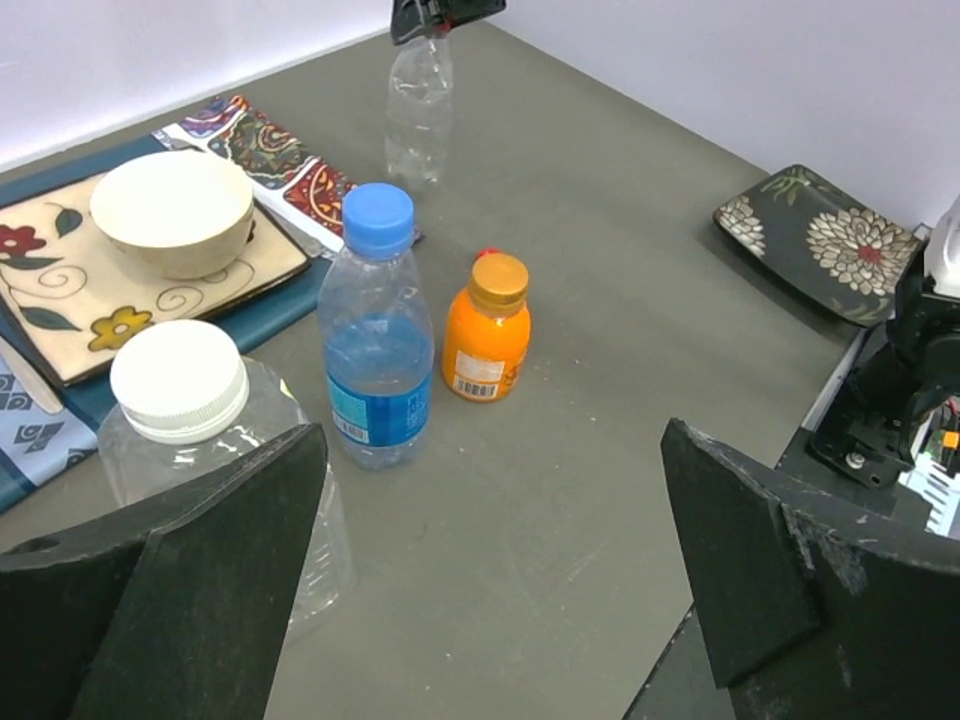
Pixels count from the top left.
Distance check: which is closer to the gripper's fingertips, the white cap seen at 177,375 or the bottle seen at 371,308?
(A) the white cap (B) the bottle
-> A
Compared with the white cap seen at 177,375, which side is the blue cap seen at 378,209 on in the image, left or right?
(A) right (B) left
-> A
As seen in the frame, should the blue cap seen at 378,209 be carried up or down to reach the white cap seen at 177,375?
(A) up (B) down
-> B
